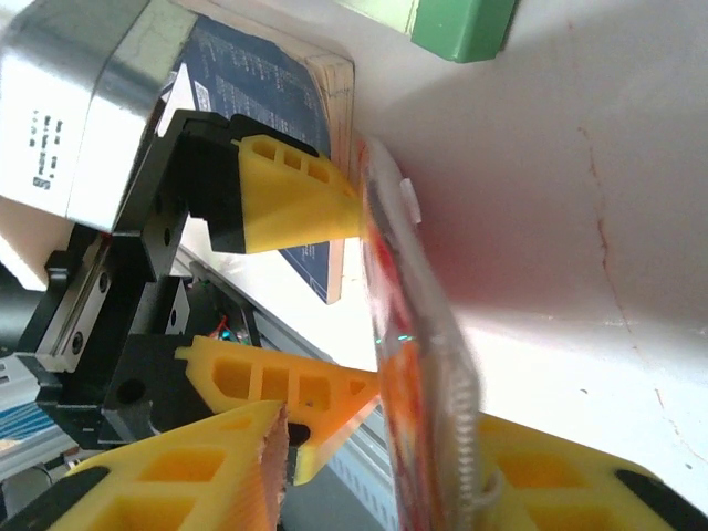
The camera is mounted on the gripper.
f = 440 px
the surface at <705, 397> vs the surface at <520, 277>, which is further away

The surface at <520, 277>.

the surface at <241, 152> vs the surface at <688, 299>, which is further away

The surface at <241, 152>.

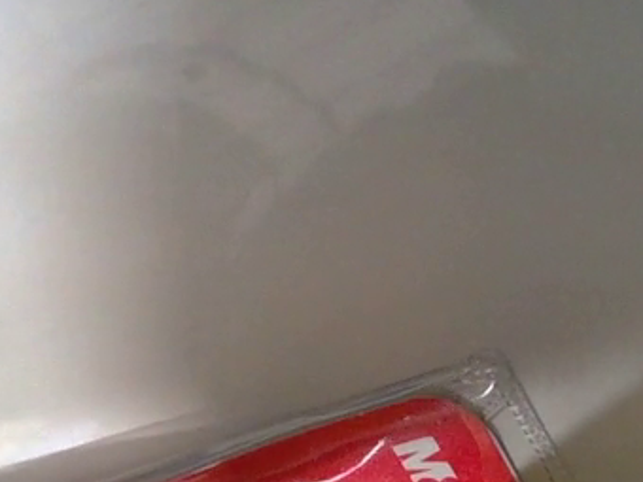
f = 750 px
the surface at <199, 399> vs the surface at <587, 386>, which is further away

The surface at <199, 399>.

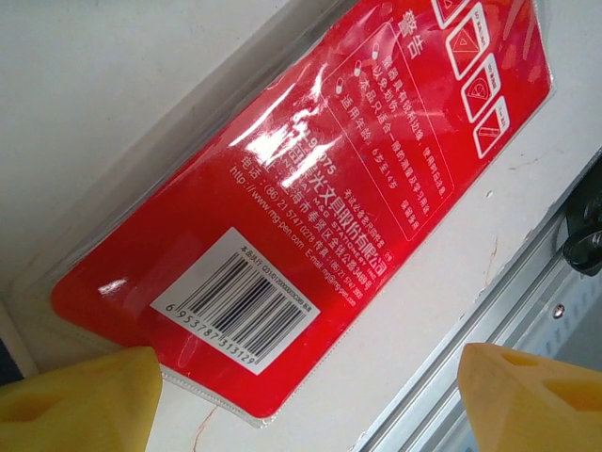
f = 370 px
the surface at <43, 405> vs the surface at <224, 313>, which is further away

The surface at <224, 313>.

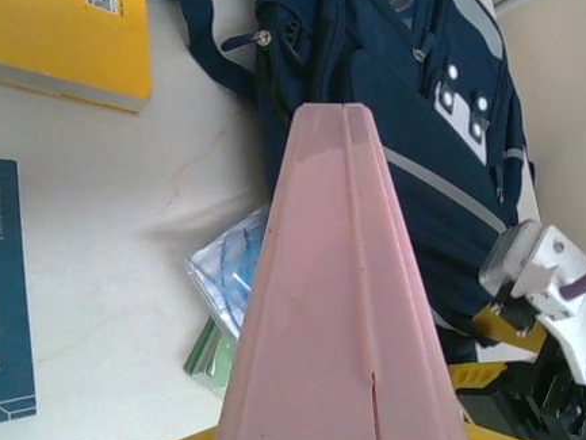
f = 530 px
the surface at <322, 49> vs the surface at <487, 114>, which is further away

The surface at <487, 114>.

